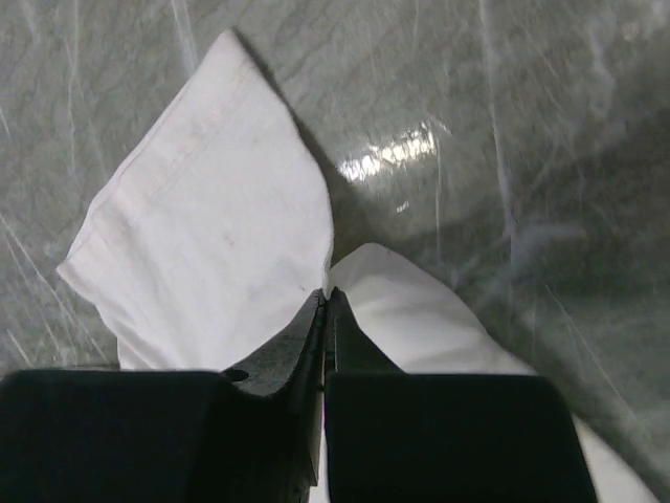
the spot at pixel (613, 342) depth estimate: 132 mm
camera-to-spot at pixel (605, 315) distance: 130 mm
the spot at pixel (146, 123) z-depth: 185 mm
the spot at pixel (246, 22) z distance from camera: 147 mm
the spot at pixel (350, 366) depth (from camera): 81 mm
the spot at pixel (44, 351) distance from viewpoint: 312 mm
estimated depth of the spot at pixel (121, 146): 197 mm
